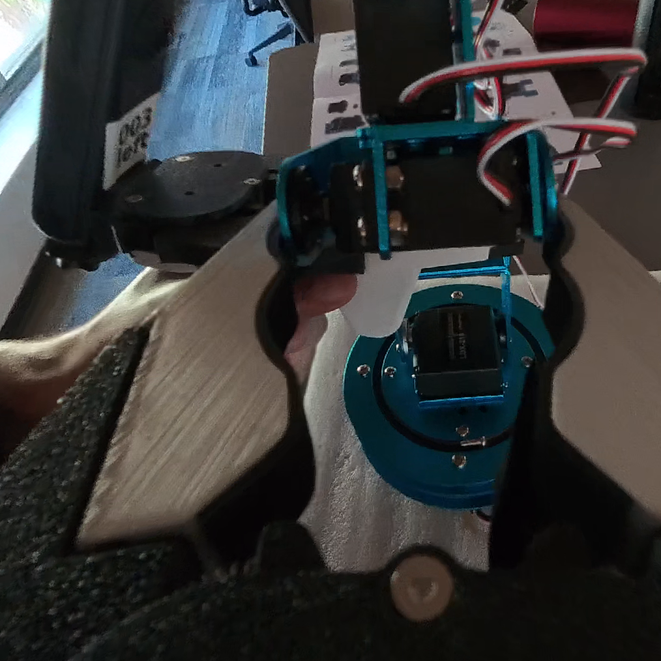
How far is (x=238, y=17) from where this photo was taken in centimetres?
378.4

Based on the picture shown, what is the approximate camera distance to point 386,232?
0.116 metres

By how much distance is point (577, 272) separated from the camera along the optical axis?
9.4 centimetres

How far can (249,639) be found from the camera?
0.181 feet

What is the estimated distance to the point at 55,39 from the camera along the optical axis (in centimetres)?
17.8

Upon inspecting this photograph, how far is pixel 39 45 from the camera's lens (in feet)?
9.816

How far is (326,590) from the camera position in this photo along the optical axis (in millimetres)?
57

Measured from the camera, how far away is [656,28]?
1.315 ft

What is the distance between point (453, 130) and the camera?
0.360 ft

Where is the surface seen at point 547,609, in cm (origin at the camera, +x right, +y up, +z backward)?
(2.2, -2.6, -5.1)
